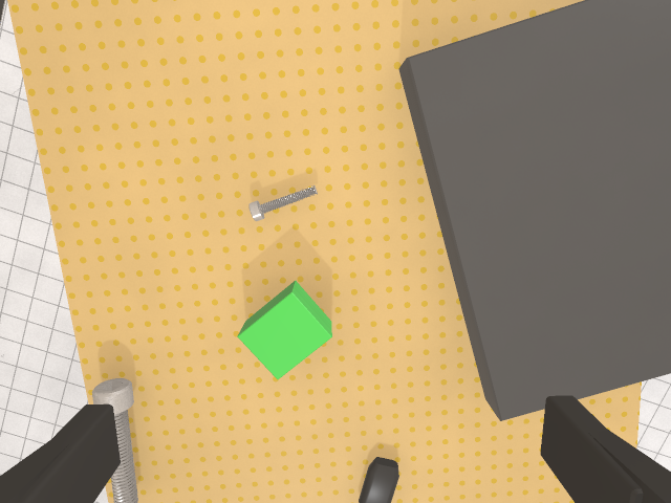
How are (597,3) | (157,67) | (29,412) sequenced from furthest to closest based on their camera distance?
1. (29,412)
2. (157,67)
3. (597,3)

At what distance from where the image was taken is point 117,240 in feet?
0.716

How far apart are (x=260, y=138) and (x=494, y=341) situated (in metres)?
0.150

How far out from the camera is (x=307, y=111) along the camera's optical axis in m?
0.207

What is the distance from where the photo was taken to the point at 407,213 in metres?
0.217

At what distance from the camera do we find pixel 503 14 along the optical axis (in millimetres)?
200

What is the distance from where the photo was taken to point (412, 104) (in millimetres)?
197

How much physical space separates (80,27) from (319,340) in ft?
0.601

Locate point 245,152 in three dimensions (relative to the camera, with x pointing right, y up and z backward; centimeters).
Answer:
(-4.4, 4.9, -21.1)

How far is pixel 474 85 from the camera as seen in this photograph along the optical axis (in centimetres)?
18.4

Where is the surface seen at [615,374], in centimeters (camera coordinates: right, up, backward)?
(13.8, -6.1, -21.1)

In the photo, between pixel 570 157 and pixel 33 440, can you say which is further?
pixel 33 440

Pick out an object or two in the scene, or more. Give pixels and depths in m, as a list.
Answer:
- block (286, 330): 0.205 m
- plug (380, 481): 0.237 m
- bolt (279, 202): 0.209 m
- box (555, 195): 0.194 m

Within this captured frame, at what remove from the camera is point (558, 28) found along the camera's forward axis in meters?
0.180

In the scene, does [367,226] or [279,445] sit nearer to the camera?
[367,226]

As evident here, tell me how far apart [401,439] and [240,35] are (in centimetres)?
22.6

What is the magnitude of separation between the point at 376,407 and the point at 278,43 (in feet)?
0.636

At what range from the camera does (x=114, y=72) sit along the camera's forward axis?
0.203 meters
